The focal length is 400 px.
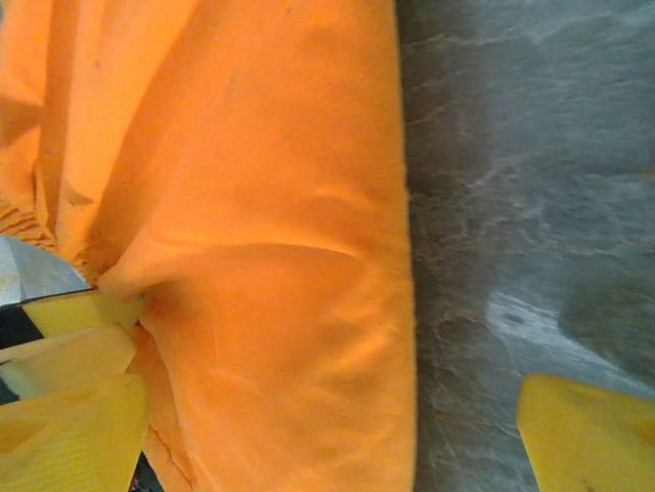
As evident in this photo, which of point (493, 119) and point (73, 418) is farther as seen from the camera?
point (493, 119)

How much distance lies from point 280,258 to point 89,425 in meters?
0.071

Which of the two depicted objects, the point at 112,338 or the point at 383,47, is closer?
the point at 383,47

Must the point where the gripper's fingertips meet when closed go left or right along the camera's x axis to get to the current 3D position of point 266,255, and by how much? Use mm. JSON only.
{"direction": "left", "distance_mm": 22}

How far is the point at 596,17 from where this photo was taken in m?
0.081

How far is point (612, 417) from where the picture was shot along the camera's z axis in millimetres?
69

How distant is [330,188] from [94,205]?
0.474 feet

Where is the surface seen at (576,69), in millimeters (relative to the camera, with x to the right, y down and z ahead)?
(53, -37, 86)

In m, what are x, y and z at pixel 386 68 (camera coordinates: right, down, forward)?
(0.014, -0.045, 0.103)

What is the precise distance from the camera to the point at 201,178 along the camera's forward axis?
0.139 metres

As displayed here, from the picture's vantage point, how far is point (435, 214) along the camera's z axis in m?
0.117

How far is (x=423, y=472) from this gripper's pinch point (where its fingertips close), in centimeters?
8.6

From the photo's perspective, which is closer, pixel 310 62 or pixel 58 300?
pixel 310 62

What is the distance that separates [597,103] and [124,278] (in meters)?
0.199

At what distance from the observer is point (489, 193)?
10.5 centimetres

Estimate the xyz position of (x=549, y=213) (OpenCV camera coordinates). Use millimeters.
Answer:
(53, -7, 98)

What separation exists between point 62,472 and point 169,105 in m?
0.127

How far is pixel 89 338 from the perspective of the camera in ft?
0.462

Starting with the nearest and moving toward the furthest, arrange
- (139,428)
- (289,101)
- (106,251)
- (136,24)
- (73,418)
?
(73,418) → (139,428) → (289,101) → (136,24) → (106,251)

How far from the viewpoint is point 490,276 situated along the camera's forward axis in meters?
0.112

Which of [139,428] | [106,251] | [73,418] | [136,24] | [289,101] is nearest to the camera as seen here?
[73,418]

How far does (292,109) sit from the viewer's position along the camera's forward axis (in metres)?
0.116

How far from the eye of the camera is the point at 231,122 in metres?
0.128

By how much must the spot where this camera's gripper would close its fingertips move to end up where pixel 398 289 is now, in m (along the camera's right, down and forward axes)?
(0.018, -0.022, 0.018)

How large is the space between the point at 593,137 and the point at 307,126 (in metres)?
0.071

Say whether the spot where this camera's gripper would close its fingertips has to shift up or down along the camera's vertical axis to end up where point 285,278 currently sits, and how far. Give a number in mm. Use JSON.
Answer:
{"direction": "up", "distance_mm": 23}

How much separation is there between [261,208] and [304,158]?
0.075ft
